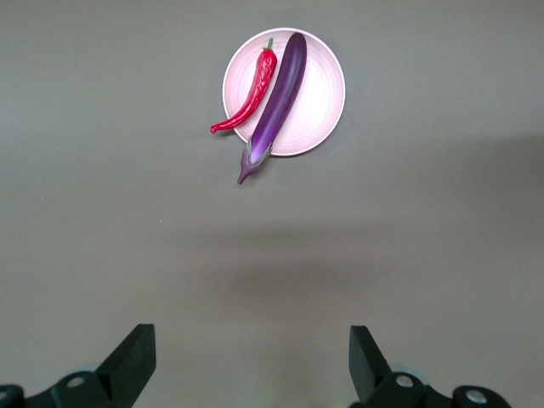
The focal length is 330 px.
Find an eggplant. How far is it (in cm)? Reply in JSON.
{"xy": [284, 93], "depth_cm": 51.0}
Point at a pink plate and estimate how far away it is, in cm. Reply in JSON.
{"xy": [314, 116], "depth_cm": 54.8}
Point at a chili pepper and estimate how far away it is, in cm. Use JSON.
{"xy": [267, 61], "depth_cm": 51.7}
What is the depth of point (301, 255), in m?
0.60
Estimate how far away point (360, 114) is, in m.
0.55
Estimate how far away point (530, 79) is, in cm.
52.6
